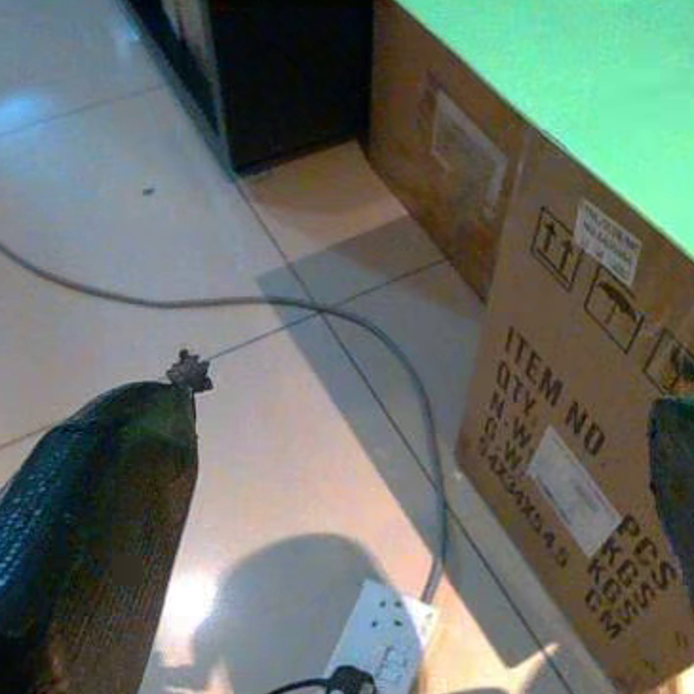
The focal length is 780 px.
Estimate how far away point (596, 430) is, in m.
0.580
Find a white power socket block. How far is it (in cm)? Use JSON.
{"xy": [390, 626], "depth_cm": 72.2}
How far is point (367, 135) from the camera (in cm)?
108.0
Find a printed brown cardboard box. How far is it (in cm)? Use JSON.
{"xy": [607, 322], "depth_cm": 50.9}
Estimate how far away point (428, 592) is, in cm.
77.4
